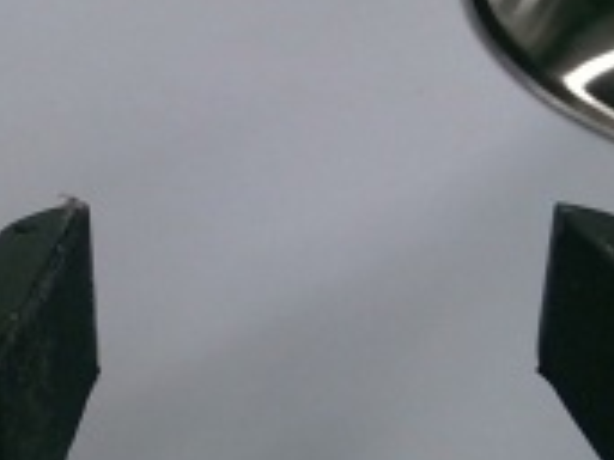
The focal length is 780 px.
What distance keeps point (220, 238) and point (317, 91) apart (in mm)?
64

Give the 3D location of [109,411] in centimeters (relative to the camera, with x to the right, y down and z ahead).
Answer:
(-4.3, 4.0, 16.7)

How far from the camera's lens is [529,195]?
0.22m

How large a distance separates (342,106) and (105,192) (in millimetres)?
77

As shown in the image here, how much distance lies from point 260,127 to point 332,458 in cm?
9.9

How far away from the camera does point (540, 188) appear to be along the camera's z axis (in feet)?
0.74

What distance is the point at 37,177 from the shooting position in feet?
0.67

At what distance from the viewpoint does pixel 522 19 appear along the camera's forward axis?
0.879ft

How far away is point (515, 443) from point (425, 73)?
4.78 inches

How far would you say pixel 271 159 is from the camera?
21.8 centimetres

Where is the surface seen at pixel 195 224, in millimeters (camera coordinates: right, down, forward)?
(-29, -1, 201)

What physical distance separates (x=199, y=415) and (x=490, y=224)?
96mm

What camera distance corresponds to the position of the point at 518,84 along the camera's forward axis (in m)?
0.25

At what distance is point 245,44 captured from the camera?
0.25m

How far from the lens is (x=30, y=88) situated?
22.2cm

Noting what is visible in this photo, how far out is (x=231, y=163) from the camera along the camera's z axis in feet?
0.71

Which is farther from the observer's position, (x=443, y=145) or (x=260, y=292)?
(x=443, y=145)

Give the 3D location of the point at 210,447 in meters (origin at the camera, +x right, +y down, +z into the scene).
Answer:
(-0.021, 0.046, 0.166)

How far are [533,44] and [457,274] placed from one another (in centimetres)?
9.8

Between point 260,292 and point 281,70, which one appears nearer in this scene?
point 260,292

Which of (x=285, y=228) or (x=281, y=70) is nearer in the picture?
(x=285, y=228)
